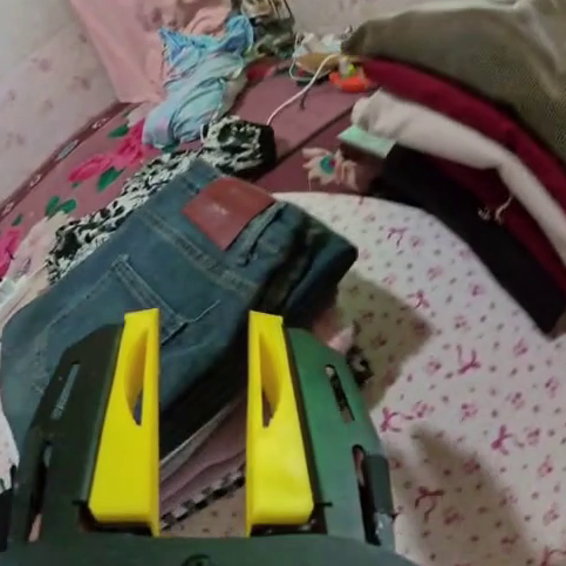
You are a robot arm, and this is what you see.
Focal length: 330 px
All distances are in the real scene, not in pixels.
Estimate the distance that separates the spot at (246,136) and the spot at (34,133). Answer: 184.2 centimetres
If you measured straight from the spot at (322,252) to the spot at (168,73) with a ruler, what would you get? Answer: 133.6 centimetres
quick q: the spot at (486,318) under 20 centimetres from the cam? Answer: no
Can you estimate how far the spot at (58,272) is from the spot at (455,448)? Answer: 98.5 centimetres
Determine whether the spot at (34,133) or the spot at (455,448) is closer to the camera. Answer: the spot at (455,448)
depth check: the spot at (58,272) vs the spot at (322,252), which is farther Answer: the spot at (58,272)
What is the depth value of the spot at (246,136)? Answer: 63.5 centimetres
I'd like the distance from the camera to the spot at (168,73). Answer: 114.9 centimetres
